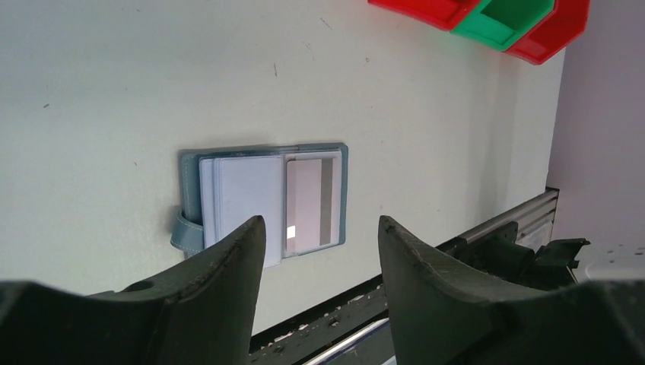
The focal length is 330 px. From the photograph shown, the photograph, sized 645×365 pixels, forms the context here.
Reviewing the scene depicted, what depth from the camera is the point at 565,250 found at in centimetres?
46.3

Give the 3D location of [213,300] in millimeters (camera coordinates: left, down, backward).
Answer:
(27, 29, -79)

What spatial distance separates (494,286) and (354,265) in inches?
12.19

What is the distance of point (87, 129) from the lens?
0.199 metres

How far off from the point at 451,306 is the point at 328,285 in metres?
0.303

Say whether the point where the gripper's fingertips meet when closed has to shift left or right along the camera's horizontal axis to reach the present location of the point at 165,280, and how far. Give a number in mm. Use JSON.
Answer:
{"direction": "left", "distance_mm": 36}

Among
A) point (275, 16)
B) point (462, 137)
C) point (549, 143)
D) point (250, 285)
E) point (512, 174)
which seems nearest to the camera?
point (250, 285)

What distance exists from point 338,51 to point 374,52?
0.158 ft

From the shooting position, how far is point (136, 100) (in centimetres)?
21.2

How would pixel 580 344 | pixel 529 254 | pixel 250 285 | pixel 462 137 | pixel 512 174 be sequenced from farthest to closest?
pixel 512 174, pixel 529 254, pixel 462 137, pixel 250 285, pixel 580 344

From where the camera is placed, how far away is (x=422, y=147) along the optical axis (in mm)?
404

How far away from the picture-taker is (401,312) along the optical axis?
0.343ft

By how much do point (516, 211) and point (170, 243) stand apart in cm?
60.4

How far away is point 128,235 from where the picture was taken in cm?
22.5

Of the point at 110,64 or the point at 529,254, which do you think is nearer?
the point at 110,64

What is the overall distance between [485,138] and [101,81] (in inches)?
19.07

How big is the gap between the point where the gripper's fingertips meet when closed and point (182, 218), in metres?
0.132

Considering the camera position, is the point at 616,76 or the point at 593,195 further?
the point at 593,195

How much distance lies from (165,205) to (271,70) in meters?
0.134

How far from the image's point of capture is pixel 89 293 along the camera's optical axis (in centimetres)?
21.7

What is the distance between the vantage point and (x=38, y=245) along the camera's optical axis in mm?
196

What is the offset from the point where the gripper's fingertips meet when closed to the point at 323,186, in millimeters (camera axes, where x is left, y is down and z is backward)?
(-1, -15, -165)

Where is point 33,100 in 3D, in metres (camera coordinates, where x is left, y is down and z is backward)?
(0.164, -0.047, -0.182)

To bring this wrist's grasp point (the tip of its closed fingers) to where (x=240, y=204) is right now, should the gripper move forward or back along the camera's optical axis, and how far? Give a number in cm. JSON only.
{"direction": "forward", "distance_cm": 11.2}

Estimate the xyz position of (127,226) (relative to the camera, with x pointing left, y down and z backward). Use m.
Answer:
(0.135, 0.030, -0.223)

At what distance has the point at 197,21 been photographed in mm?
225
